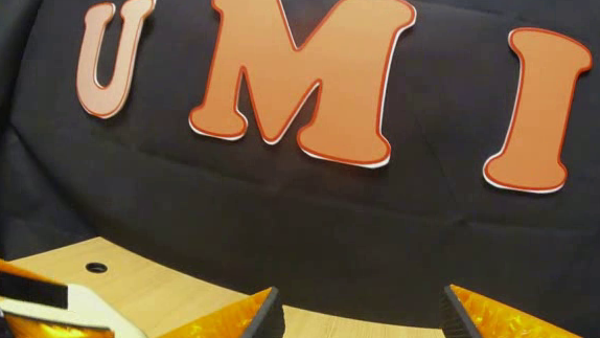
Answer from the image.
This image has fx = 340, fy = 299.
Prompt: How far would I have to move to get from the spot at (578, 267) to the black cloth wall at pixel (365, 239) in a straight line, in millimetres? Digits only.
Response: 408

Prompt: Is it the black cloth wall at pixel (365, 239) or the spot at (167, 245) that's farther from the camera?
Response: spot at (167, 245)

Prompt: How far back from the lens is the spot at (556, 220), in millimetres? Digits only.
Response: 427

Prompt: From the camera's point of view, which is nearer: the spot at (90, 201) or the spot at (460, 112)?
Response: spot at (460, 112)

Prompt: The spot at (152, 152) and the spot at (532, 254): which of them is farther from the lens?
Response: spot at (152, 152)

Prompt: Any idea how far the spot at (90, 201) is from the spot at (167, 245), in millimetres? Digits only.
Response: 234

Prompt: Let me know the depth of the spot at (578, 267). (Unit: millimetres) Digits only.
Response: 432

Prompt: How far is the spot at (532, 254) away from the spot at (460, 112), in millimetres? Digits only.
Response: 309

